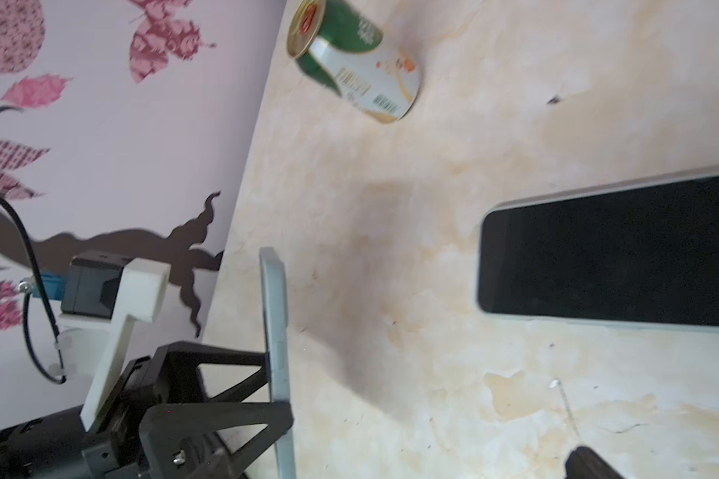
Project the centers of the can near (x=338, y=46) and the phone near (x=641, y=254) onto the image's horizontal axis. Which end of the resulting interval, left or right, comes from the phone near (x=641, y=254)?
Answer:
right
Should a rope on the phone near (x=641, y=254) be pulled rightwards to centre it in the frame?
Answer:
no
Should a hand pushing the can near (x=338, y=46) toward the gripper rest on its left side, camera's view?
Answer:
yes
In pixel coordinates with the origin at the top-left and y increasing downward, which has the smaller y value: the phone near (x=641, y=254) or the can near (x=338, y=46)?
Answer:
the can
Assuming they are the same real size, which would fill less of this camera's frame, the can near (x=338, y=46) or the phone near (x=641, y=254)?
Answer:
the can
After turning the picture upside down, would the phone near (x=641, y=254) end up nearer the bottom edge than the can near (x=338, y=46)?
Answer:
no
